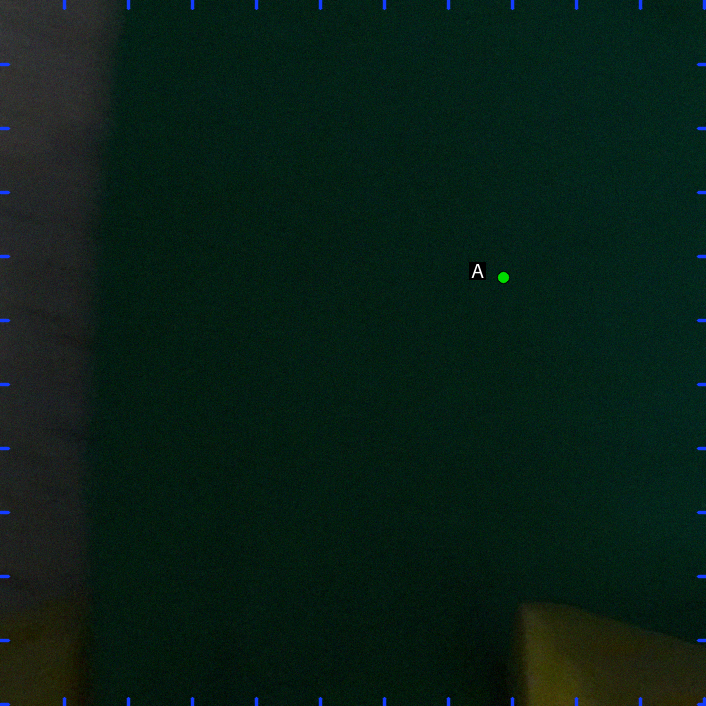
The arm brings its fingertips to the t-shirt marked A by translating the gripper 0.024 m right, 0.037 m up and 0.026 m forward.
